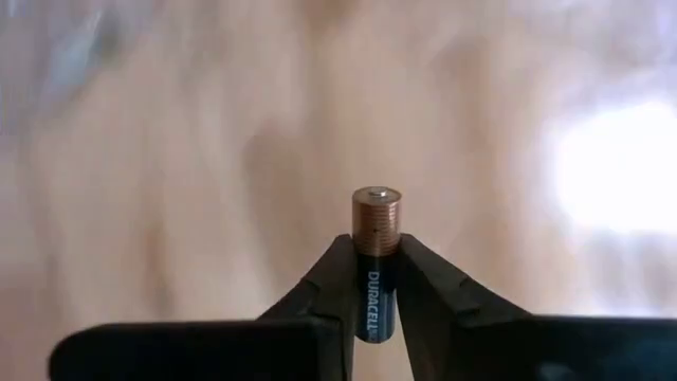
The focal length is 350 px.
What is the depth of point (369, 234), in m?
0.088
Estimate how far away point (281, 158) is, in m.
0.182
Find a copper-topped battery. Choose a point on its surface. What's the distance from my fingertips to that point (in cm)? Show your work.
Where the fingertips would meet: at (379, 250), depth ≈ 10.9 cm
Copper-topped battery: at (374, 199), depth ≈ 8.8 cm
Forward = object depth − fingertip depth = 8.8 − 10.9 = -2.1 cm
Right of the fingertips ≈ -0.3 cm
Down from the fingertips ≈ -1.6 cm
Distance = √(forward² + right² + down²) = √((-2.1)² + (-0.3)² + (-1.6)²) = 2.7 cm
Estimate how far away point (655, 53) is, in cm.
24.2
